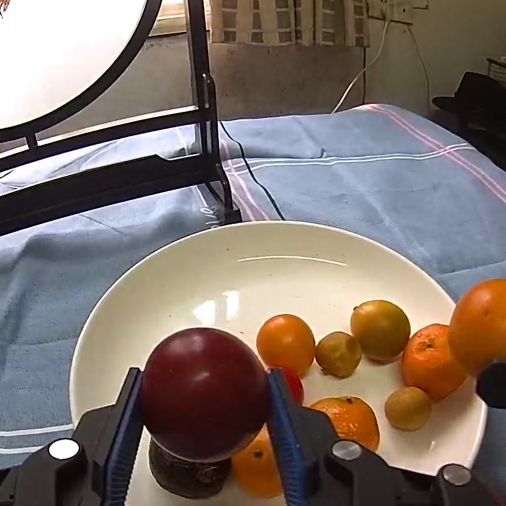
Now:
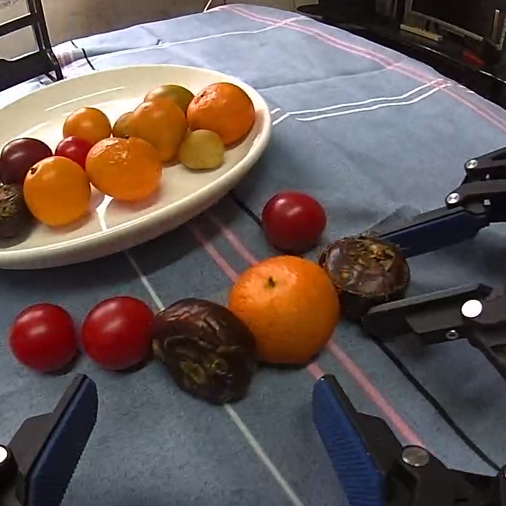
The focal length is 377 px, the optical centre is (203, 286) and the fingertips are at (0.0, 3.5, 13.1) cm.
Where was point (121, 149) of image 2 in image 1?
[350, 420]
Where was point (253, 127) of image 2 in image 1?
[462, 387]
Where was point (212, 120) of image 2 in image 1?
[431, 378]
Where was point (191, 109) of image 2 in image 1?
[412, 358]
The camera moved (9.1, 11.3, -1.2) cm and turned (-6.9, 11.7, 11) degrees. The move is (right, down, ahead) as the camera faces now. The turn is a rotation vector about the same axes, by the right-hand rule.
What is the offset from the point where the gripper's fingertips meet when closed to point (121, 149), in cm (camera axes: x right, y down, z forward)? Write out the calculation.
Match in image 1: (350, 420)
Lens distortion: too large to triangulate
Estimated depth ~ 19.0 cm
Right of the camera ~ -4.4 cm
Down from the camera ~ -7.4 cm
From the fingertips = (right, down, depth) - fingertips = (-4.4, -7.4, 19.0) - (0.0, 3.5, 13.1) = (-4.4, -10.9, 5.9) cm
If I closed now, would that point be between the fingertips? no
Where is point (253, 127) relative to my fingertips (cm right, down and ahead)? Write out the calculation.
Match in image 1: (462, 387)
Lens distortion: too large to triangulate
Estimated depth ~ 23.3 cm
Right of the camera ~ 3.3 cm
Down from the camera ~ -10.5 cm
From the fingertips = (right, down, depth) - fingertips = (3.3, -10.5, 23.3) - (0.0, 3.5, 13.1) = (3.3, -14.0, 10.2) cm
If I closed now, would that point be between the fingertips? no
